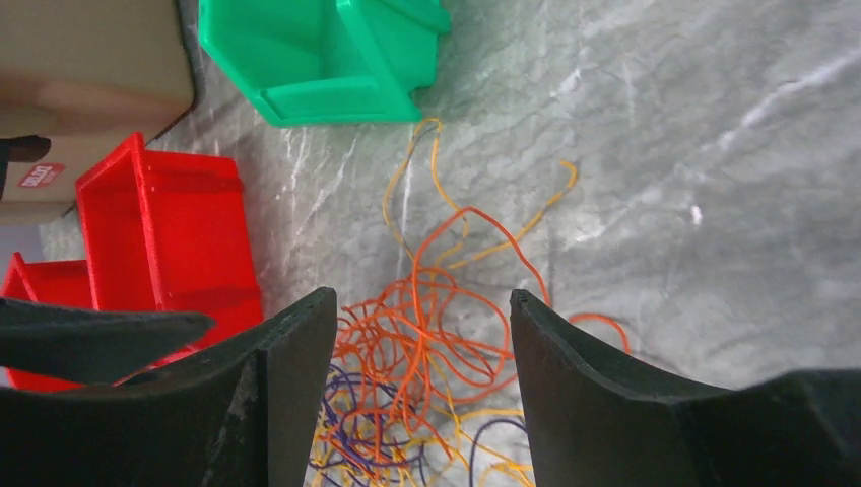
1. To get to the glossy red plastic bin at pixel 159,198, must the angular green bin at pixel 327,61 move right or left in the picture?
left
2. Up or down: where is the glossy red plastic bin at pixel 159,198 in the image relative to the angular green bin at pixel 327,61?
down
